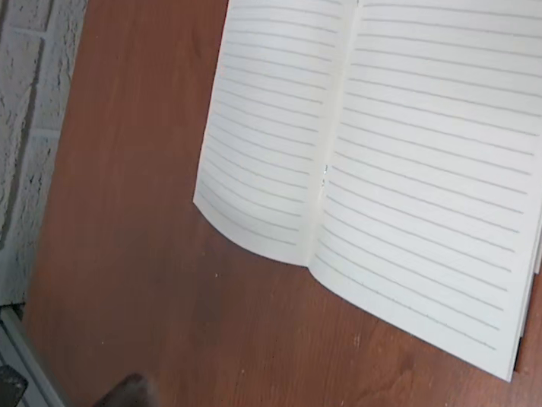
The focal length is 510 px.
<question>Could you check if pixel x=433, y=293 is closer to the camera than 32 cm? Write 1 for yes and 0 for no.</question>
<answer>1</answer>
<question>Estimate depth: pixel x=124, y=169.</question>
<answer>53.7 cm</answer>
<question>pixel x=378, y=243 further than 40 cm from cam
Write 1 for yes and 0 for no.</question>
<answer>0</answer>
